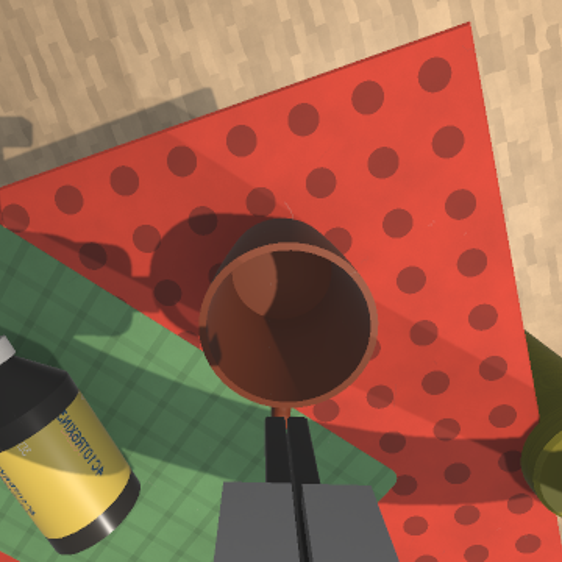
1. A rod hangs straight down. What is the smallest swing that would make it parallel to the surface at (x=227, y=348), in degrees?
3°
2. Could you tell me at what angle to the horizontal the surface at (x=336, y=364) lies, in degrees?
88°
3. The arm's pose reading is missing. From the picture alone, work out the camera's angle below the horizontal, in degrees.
73°
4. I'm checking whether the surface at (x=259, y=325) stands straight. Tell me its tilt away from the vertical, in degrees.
4°
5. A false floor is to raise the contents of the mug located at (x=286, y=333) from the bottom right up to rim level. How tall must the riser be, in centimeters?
10cm
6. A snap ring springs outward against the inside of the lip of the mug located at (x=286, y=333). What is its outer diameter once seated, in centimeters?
8cm
